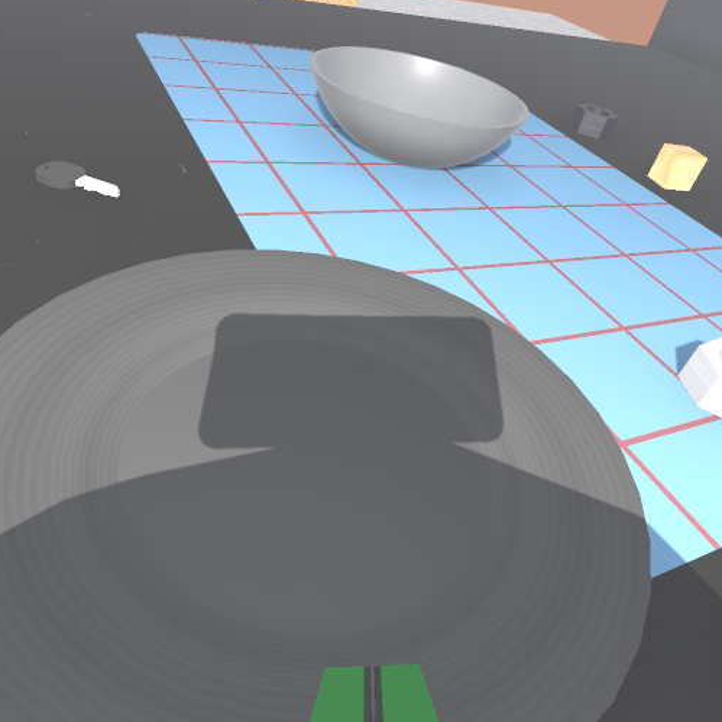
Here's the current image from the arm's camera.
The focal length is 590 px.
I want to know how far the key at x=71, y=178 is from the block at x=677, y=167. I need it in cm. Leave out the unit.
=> 39.4
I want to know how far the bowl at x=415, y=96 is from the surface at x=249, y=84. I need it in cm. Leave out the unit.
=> 11.8
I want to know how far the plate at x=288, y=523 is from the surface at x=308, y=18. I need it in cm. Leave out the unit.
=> 62.1
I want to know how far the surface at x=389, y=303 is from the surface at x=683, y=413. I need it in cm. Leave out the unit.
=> 12.4
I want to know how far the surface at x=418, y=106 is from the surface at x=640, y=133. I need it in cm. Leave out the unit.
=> 24.6
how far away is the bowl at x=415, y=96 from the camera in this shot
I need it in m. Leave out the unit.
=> 0.424
